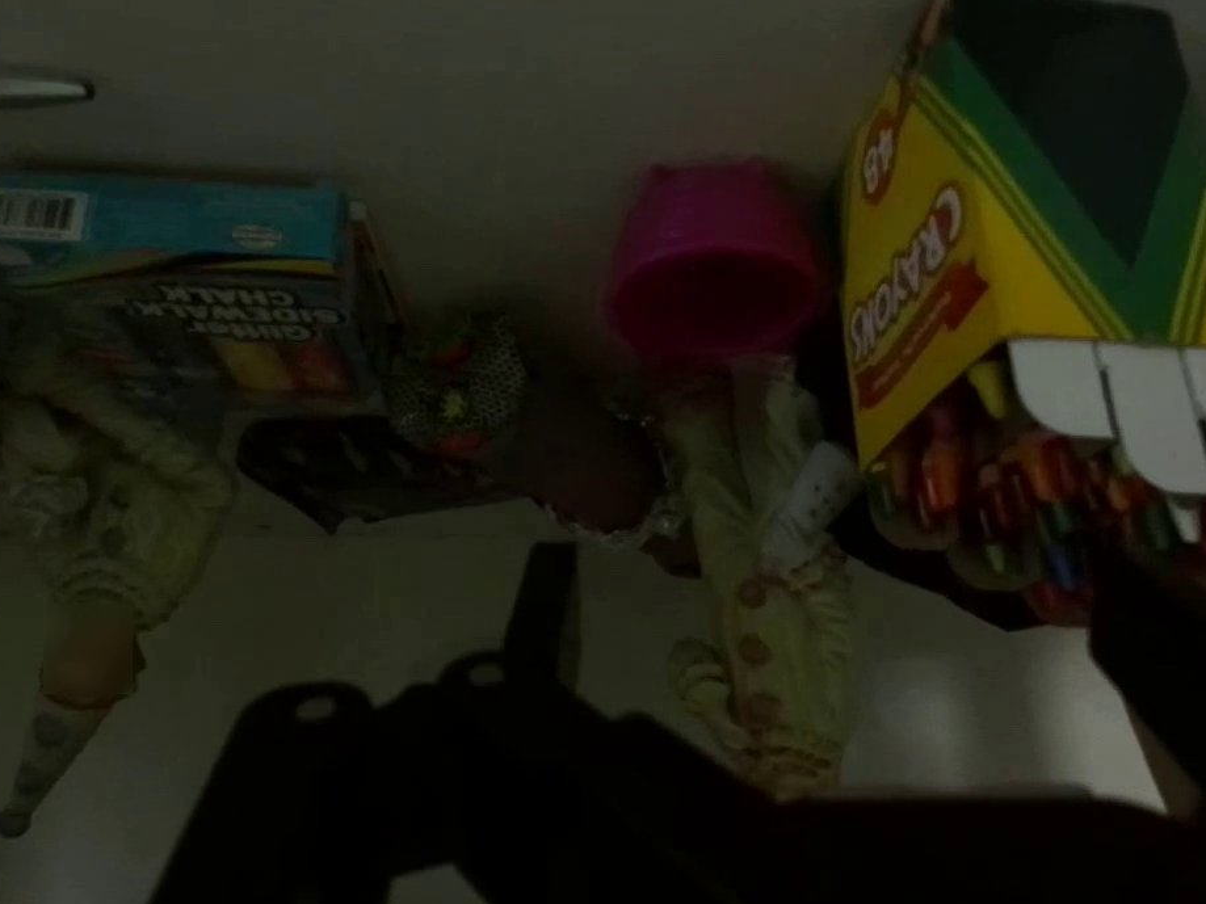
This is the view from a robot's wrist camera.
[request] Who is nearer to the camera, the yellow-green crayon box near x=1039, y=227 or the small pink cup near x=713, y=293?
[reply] The yellow-green crayon box sits closer.
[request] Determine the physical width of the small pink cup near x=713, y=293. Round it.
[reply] About 5cm.
